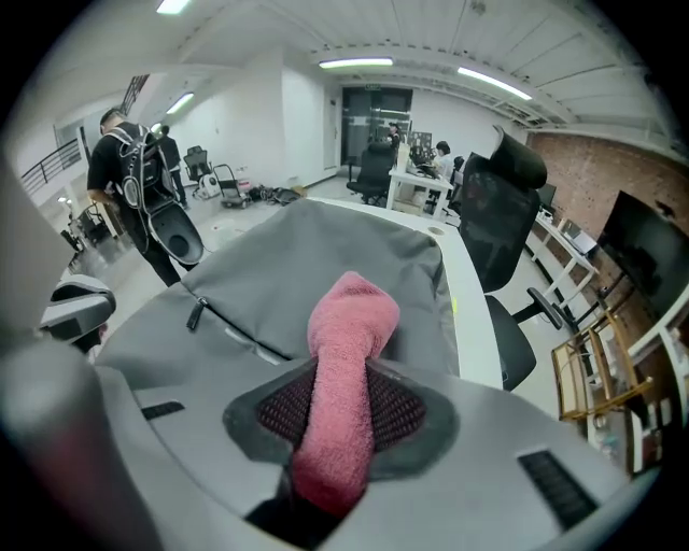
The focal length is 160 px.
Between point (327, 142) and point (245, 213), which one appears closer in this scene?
point (245, 213)

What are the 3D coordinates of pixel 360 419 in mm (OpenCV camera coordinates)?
(9, 73, 70)

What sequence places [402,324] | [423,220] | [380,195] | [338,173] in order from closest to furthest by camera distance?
[402,324] → [423,220] → [380,195] → [338,173]

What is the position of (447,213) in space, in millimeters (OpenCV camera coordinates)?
(1983, -1262, 2650)

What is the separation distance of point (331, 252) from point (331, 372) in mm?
174

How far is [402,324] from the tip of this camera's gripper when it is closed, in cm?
8.3

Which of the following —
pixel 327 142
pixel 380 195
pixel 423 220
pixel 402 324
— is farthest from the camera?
pixel 327 142

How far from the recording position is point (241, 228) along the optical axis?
2.043 meters

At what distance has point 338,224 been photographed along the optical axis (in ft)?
0.815

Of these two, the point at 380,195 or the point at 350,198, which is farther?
the point at 350,198

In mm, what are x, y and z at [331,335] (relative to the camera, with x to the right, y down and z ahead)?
(-7, 33, 95)

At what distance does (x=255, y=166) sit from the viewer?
101.44 inches

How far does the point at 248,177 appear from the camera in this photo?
2699 millimetres

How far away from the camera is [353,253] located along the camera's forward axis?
0.231m

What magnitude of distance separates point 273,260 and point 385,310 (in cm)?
15.1

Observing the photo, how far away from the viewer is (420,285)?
7.36 inches

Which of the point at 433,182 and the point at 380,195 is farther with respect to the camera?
the point at 380,195

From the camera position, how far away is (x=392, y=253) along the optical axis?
0.783ft

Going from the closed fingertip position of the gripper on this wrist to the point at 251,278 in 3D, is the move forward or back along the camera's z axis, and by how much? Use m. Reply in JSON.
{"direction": "forward", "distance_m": 0.066}

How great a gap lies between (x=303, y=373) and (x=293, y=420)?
2.8 cm

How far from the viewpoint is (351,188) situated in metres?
2.028

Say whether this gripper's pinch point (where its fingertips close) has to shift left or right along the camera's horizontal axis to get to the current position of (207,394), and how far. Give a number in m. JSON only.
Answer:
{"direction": "left", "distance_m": 0.099}

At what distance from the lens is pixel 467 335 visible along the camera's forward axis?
0.229 metres

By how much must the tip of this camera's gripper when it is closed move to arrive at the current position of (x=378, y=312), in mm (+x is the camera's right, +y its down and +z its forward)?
(31, -31, 2)

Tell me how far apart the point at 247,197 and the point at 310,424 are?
3341 millimetres

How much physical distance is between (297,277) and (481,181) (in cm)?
62.2

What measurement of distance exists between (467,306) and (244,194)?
3356mm
